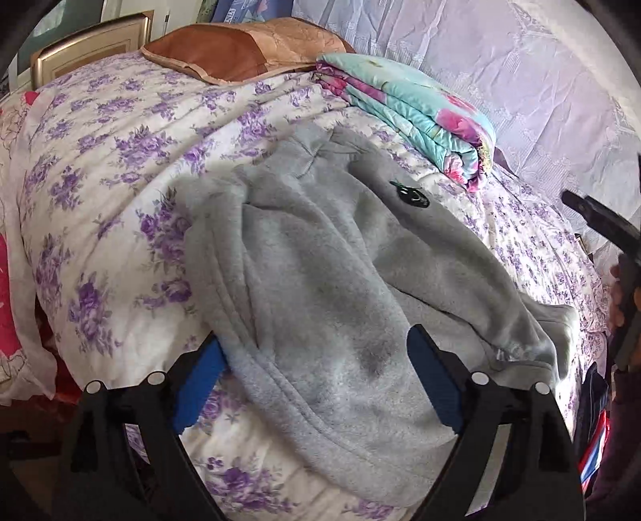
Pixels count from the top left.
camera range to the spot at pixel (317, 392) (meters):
0.114
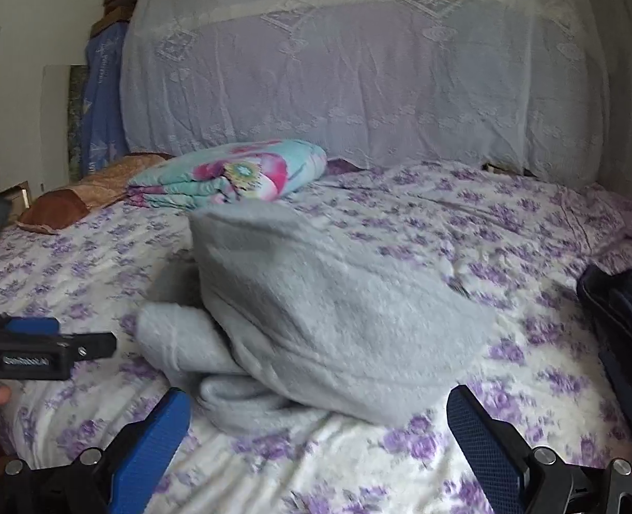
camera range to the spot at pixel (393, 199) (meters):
0.767
